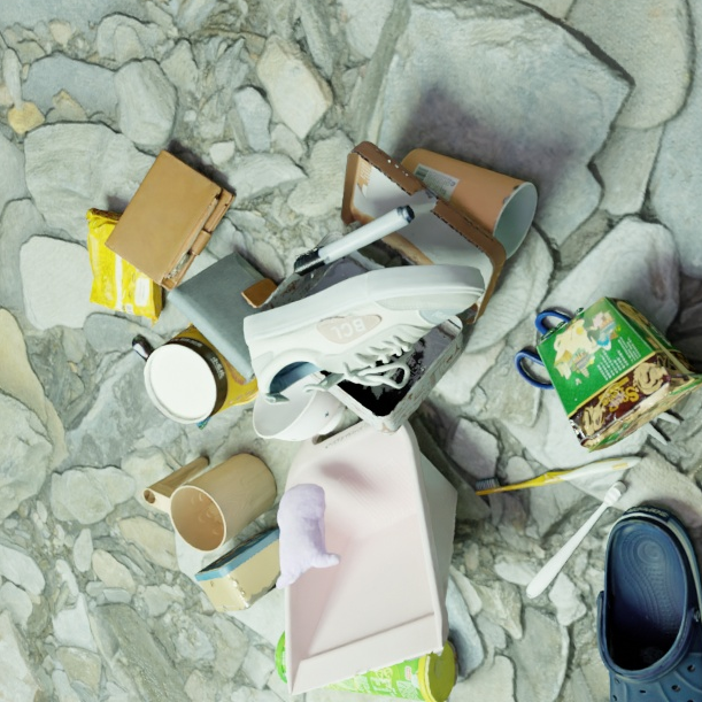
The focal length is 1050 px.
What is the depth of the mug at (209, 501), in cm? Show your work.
Edges: (173, 525), (267, 465)
Real size parallel to the image plane ~ 13.3 cm
Size in the image = sqrt((267 - 173)**2 + (525 - 465)**2) = 112 px
Depth = focal length * real size / size in the image = 1050 * 13.3 / 112 = 124.7 cm
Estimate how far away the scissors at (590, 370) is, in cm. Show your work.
Edges: (548, 307), (650, 421)
Real size parallel to the image plane ~ 14.5 cm
Size in the image = sqrt((650 - 548)**2 + (421 - 307)**2) = 153 px
Depth = focal length * real size / size in the image = 1050 * 14.5 / 153 = 99.5 cm
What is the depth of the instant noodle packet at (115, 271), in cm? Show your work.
Edges: (89, 209), (156, 320)
Real size parallel to the image plane ~ 15.7 cm
Size in the image = sqrt((156 - 89)**2 + (320 - 209)**2) = 130 px
Depth = focal length * real size / size in the image = 1050 * 15.7 / 130 = 126.8 cm
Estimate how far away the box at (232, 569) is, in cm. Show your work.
Edges: (198, 584), (279, 531)
Real size parallel to the image plane ~ 11.3 cm
Size in the image = sqrt((279 - 198)**2 + (584 - 531)**2) = 97 px
Depth = focal length * real size / size in the image = 1050 * 11.3 / 97 = 122.3 cm
